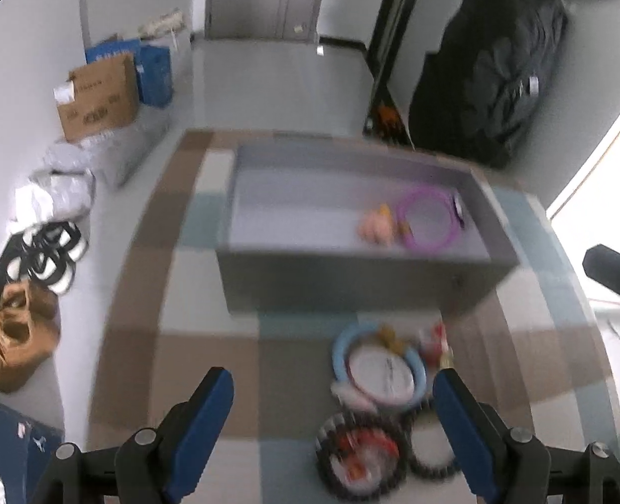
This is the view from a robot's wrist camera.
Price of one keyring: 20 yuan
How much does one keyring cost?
20 yuan
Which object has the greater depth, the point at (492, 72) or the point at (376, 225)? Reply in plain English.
The point at (492, 72) is deeper.
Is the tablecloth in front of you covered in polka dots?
No, it's checked.
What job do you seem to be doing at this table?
I seem to be putting small ring-shaped trinkets into an open box.
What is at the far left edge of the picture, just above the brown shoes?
It is a pair of black-and-white shoes on the floor.
